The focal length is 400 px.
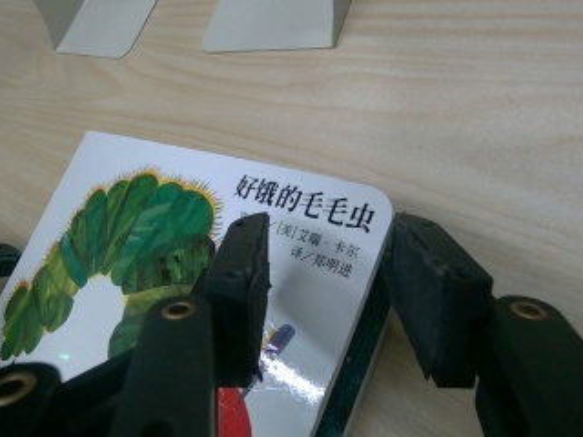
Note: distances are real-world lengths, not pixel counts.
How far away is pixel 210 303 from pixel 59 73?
0.928ft

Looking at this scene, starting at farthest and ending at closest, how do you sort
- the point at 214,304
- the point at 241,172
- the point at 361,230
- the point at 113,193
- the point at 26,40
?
the point at 26,40 > the point at 113,193 > the point at 241,172 > the point at 361,230 > the point at 214,304

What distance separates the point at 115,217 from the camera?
18.3cm

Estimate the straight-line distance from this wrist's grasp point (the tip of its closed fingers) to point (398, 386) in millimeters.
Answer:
51

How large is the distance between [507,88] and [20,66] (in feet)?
1.136

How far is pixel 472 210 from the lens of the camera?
128 mm

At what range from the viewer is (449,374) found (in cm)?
7.4

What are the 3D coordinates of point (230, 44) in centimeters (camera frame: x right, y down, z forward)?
(-3.2, -9.1, 20.8)

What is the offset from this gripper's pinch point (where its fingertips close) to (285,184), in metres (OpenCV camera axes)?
(-0.012, -0.018, 0.027)

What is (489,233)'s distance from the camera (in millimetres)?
124

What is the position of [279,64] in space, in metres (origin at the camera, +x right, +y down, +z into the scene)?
(-0.006, -0.073, 0.188)

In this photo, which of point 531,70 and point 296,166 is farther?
point 296,166

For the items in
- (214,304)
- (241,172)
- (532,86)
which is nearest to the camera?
(214,304)

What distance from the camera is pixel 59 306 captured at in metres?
0.178

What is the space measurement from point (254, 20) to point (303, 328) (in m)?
0.168

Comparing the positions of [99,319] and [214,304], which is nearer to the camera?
[214,304]

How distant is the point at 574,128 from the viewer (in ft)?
0.402

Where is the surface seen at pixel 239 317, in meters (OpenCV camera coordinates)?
(-0.010, 0.018, 0.074)

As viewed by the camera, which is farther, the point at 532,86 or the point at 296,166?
the point at 296,166

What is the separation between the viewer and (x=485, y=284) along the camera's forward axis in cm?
6.9

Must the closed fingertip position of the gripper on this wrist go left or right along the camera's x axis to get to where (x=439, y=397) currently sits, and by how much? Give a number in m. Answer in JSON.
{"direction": "right", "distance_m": 0.033}

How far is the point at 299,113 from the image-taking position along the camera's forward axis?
17.3 cm

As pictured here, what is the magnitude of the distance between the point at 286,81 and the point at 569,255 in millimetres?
131

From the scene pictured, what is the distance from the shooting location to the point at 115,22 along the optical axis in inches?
10.56

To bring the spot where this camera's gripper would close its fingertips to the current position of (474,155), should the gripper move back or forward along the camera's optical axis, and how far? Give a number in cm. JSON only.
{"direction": "forward", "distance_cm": 2.1}

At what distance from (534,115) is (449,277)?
0.090m

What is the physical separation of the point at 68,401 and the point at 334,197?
86 millimetres
